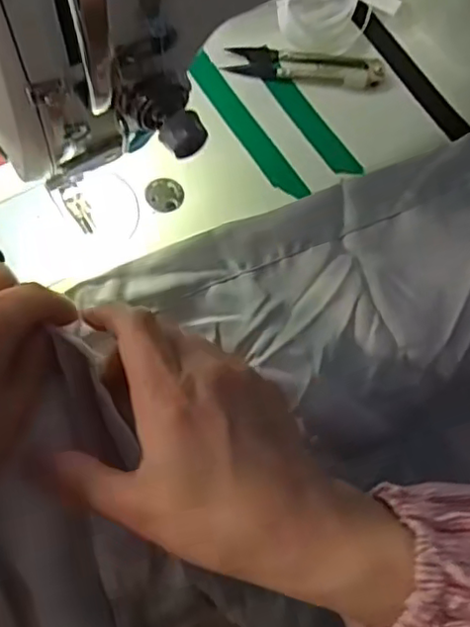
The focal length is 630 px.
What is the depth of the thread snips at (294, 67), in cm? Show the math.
Opposite edges: (225, 50), (384, 68)
True size ≈ 10.4 cm
Apparent size = √((384 - 225)² + (68 - 50)²) = 160 px
Distance = focal length · true size / apparent size = 630 · 10.4 / 160 = 41.0 cm
